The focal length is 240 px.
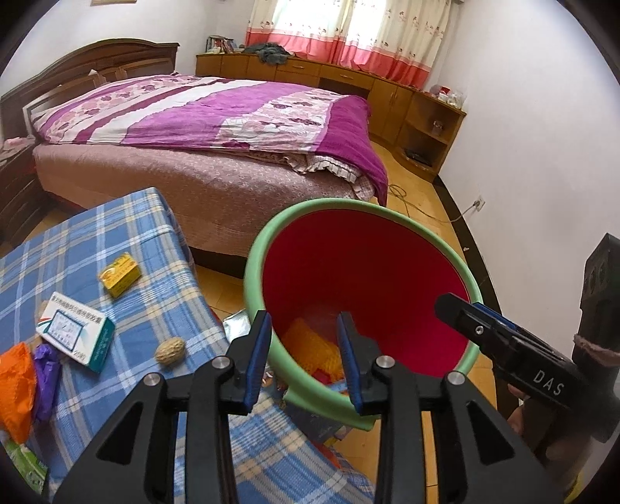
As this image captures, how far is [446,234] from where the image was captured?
56.41 inches

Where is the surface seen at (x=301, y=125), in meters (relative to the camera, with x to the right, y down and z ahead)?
(-0.018, -0.391, 0.638)

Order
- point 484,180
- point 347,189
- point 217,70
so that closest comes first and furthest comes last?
1. point 347,189
2. point 484,180
3. point 217,70

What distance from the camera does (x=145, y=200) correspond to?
0.902 ft

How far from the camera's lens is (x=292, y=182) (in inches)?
22.07

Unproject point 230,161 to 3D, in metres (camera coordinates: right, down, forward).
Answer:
(-0.206, -0.254, 0.578)

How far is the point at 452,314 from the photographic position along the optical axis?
12.6 centimetres

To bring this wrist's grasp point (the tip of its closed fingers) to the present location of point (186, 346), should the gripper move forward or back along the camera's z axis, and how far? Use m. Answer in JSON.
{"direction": "forward", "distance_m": 0.034}

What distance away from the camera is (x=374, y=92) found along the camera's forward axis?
2.13 m

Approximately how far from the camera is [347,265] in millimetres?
347

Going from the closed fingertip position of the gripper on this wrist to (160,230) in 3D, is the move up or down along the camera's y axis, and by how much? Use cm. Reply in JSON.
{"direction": "up", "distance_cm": 6.5}

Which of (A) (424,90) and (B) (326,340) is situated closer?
(B) (326,340)

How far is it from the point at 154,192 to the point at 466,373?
43.5cm

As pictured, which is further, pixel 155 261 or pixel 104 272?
pixel 155 261

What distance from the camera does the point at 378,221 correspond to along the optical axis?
0.30 m

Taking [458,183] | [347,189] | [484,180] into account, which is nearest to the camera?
[347,189]

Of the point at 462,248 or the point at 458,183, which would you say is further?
the point at 458,183

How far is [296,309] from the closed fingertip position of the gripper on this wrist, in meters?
0.27

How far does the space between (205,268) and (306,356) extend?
2.081ft

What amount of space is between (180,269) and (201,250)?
604 mm

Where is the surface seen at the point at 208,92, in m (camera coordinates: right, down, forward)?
(-0.609, -1.011, 1.120)

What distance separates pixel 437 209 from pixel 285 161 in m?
1.53

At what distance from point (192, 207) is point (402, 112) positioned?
241.6cm

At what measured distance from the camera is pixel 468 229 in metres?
1.33

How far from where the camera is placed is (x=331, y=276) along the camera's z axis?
36.1 cm

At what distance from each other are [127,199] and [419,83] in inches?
128.27

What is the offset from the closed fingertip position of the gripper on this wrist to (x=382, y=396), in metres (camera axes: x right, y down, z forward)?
(0.024, 0.010, -0.066)
